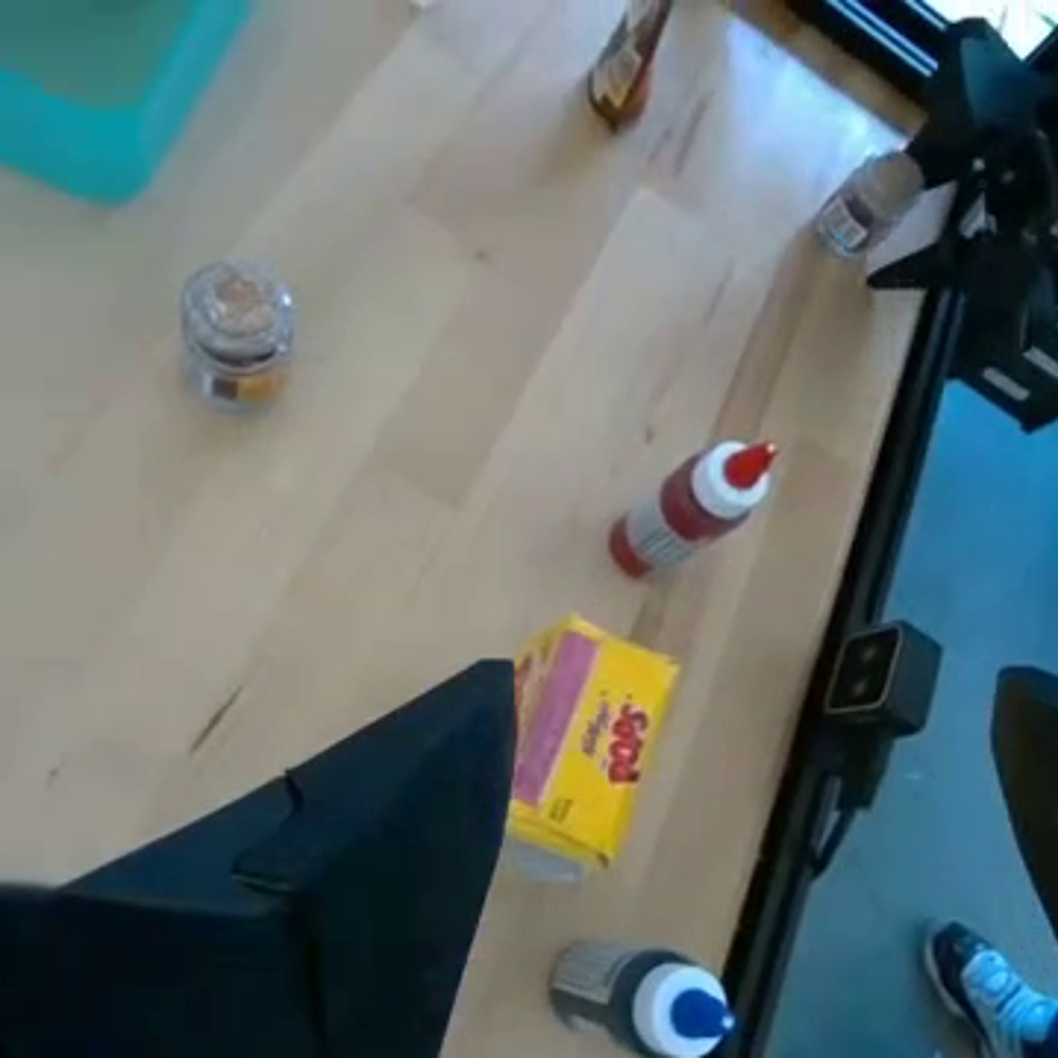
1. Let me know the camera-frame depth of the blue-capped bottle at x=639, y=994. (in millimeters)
307 mm
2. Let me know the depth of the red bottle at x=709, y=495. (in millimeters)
374 mm
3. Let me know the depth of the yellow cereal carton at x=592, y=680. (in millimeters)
290 mm
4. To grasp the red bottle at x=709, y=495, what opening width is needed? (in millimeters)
31 mm
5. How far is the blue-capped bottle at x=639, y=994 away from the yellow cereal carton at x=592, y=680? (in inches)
4.2 in
